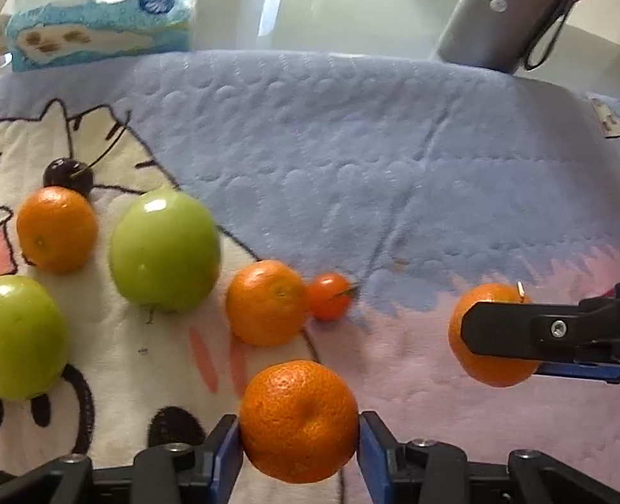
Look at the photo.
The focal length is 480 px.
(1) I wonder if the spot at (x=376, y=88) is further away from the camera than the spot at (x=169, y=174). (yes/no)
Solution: yes
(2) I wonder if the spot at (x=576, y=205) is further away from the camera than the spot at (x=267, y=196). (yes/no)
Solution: yes
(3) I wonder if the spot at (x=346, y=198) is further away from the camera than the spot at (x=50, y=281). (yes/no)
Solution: yes
